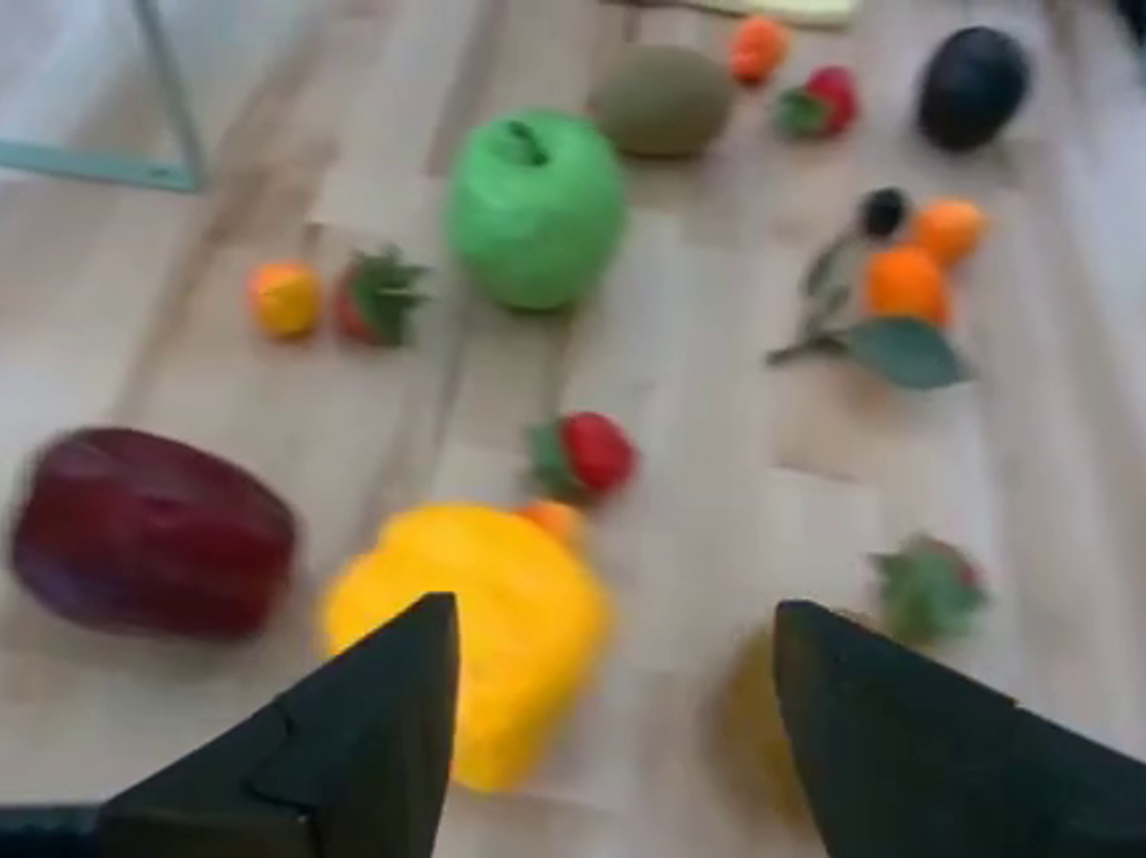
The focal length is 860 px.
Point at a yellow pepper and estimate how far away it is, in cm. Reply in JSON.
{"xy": [476, 553], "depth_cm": 24.6}
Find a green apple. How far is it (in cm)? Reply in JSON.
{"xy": [537, 209], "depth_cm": 32.4}
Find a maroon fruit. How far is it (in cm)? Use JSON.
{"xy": [154, 537], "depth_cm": 24.6}
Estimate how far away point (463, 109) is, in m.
0.452
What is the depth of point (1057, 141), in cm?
47.1
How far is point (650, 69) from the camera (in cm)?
40.9
